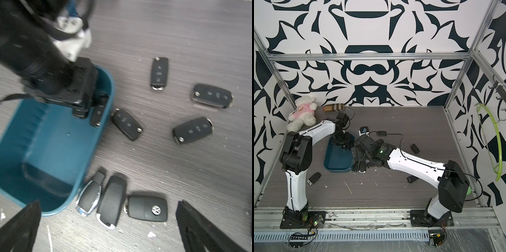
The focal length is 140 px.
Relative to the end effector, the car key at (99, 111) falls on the left.
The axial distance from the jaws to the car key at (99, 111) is 20 centimetres.
